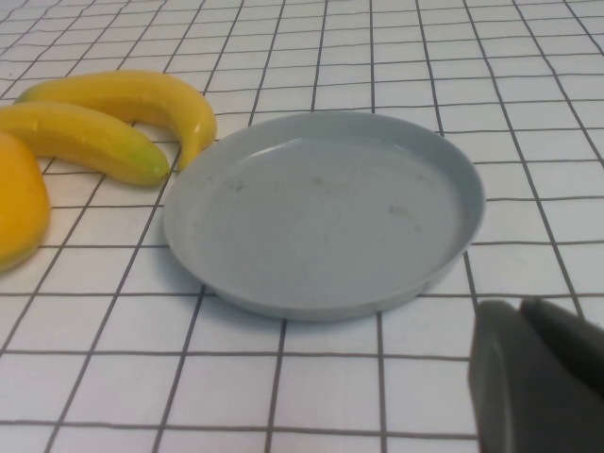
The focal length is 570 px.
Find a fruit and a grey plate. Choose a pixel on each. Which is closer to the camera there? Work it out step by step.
Fruit: at (147, 96), depth: about 42.8 cm
Grey plate: at (315, 216), depth: about 35.3 cm
Compare the depths: 35.3 < 42.8
Closer: grey plate
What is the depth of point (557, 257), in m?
0.313
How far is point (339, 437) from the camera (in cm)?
24.5
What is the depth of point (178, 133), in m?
0.411
